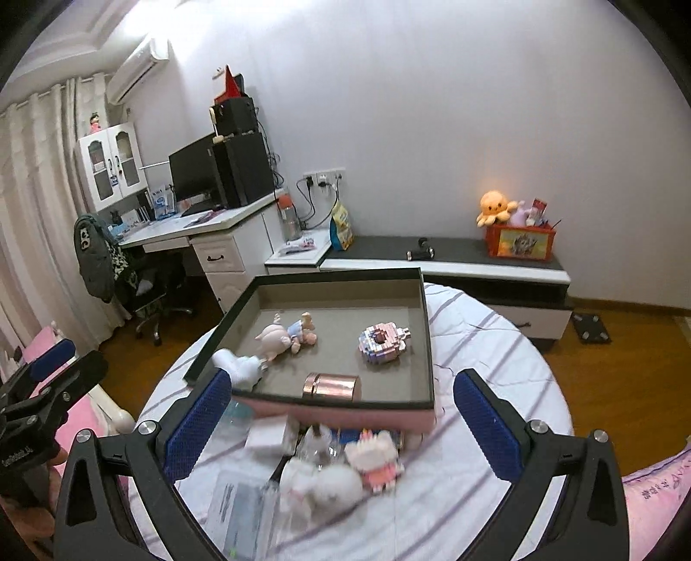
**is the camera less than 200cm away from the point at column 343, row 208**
Yes.

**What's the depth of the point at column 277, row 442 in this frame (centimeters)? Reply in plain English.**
The distance from the camera to the point at column 277, row 442 is 21.9cm.

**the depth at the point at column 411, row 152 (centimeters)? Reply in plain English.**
The point at column 411, row 152 appears at a camera distance of 112.4cm.

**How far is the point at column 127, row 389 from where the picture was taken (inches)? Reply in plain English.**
Along the camera's viewing axis, the point at column 127, row 389 is 48.3in out.

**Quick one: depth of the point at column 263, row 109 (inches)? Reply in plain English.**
The range from the camera to the point at column 263, row 109 is 46.7in.

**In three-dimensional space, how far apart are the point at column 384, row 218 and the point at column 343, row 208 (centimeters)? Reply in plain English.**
The distance of the point at column 384, row 218 from the point at column 343, row 208 is about 22.5cm.

